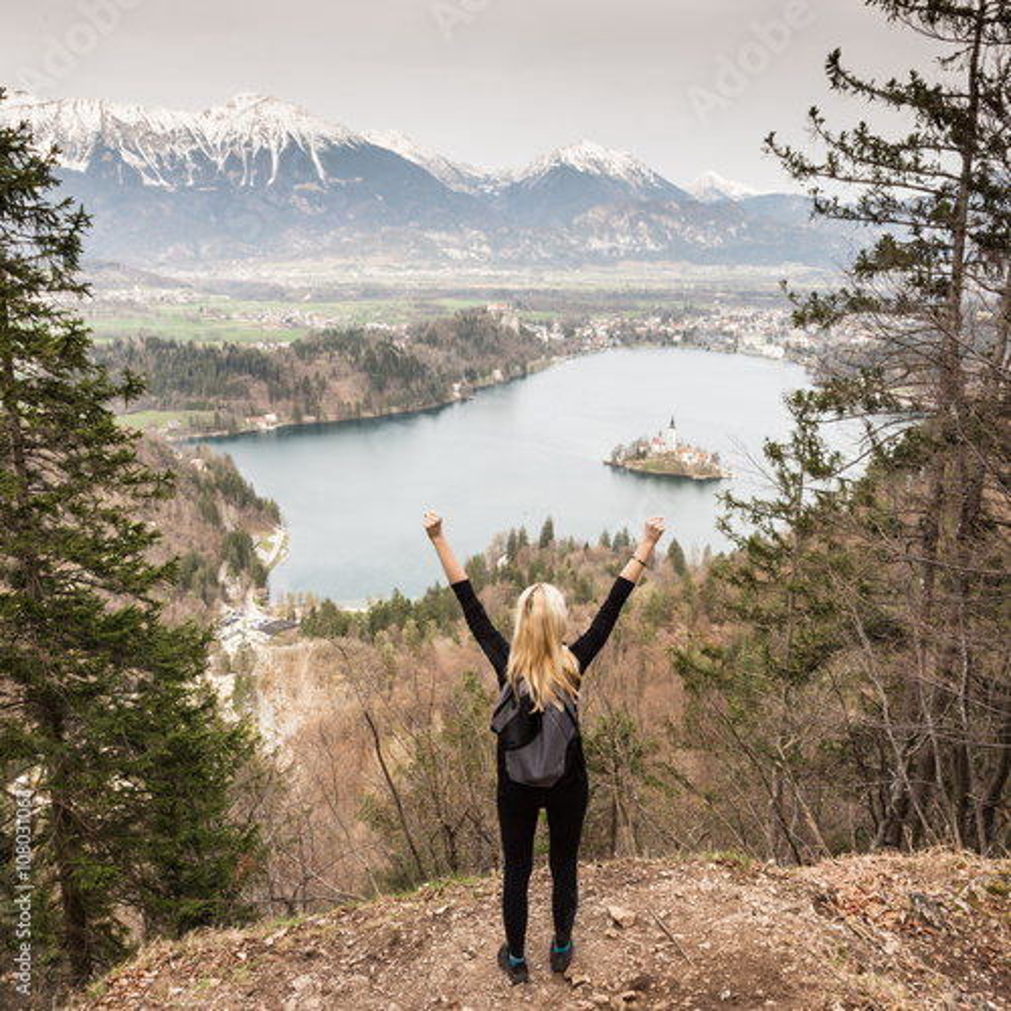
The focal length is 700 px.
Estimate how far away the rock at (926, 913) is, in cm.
320.7
